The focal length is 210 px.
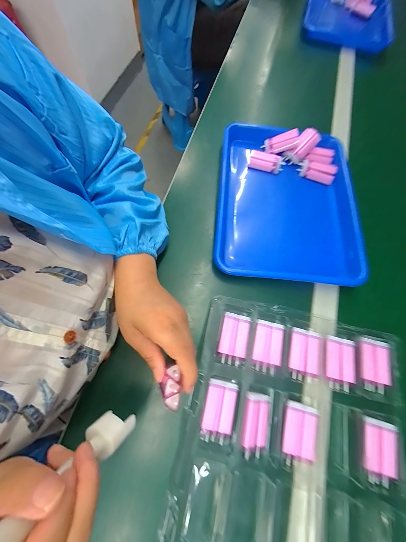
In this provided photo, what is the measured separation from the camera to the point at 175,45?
3.326 ft

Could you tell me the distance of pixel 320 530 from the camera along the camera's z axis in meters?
0.256

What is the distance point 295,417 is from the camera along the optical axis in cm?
27.8

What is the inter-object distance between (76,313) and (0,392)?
0.261 feet

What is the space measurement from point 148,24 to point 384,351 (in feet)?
5.090

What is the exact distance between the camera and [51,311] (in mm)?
205

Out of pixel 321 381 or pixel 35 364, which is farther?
pixel 321 381

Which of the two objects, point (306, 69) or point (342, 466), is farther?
point (306, 69)

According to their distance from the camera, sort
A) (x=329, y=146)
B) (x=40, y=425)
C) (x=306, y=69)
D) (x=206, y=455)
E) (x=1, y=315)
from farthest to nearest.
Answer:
(x=306, y=69), (x=329, y=146), (x=206, y=455), (x=40, y=425), (x=1, y=315)

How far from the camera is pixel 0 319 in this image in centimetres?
17.6

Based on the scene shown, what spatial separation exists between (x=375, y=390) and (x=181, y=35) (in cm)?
147.2

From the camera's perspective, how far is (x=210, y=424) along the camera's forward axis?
268mm

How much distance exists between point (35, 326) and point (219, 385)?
223mm

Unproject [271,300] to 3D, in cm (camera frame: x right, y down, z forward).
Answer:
(11.4, 4.9, 35.2)

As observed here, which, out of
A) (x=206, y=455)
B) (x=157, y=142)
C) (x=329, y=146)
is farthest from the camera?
(x=157, y=142)

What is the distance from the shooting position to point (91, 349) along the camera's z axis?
0.249 meters

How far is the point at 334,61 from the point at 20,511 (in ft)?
3.590

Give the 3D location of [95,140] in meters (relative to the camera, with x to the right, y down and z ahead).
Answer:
(-0.139, -0.169, 0.273)

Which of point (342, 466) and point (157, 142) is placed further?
point (157, 142)

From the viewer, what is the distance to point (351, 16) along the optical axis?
2.434ft

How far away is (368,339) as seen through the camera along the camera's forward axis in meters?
0.319

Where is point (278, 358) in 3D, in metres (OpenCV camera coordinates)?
(0.109, 0.127, 0.305)

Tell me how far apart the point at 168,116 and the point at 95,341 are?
5.638ft
